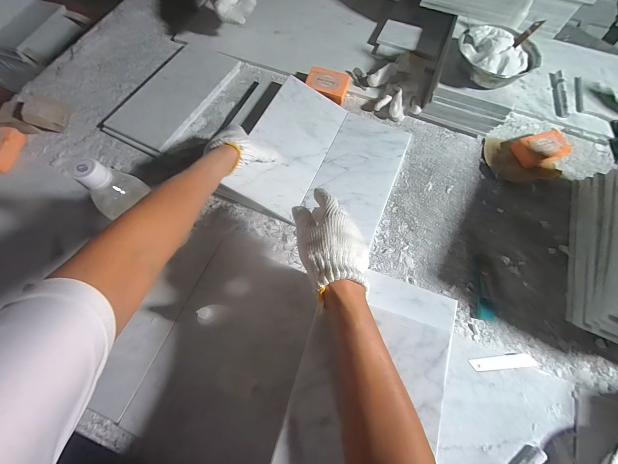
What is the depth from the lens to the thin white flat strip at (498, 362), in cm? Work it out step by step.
Opposite edges: (471, 365), (534, 359)
Physical span across the line of sight ≈ 9.8 cm
Span in pixels = √((534 − 471)² + (365 − 359)²) = 63 px
Focal length ≈ 260 px
Depth = focal length × physical span / span in pixels = 260 × 9.8 / 63 = 40.4 cm
